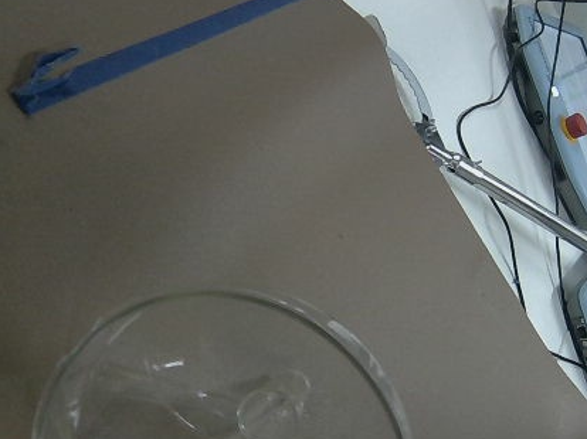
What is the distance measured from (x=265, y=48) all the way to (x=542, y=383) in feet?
0.89

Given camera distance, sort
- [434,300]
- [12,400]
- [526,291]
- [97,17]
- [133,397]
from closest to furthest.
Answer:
[12,400] < [133,397] < [97,17] < [434,300] < [526,291]

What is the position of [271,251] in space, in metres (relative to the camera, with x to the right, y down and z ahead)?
(-0.010, 0.015, 0.301)

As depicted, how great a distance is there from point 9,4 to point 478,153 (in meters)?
0.51

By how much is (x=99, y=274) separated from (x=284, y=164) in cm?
11.5

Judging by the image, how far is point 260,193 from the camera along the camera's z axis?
1.012ft

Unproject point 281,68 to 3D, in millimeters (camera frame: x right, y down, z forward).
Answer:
(-6, -78, 348)

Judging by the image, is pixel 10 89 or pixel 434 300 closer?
pixel 10 89

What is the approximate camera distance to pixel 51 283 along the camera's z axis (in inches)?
9.09

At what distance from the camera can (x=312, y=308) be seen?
0.30 metres

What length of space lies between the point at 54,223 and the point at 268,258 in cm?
9.5

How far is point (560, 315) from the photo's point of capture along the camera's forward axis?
2.214 ft

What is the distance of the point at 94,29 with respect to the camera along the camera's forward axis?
0.916ft

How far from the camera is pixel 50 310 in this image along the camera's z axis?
0.746 feet

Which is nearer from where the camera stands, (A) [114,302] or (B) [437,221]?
(A) [114,302]

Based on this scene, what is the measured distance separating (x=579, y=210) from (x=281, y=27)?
1.740 feet

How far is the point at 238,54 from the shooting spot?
33.1 cm

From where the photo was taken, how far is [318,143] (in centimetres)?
34.8

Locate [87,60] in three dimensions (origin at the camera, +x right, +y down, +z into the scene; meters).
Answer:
(-0.082, -0.063, 0.272)

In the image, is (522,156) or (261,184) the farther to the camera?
(522,156)

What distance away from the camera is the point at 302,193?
12.87 inches

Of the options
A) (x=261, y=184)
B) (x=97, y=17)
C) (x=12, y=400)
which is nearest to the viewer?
(x=12, y=400)

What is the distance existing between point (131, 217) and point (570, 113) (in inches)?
26.65
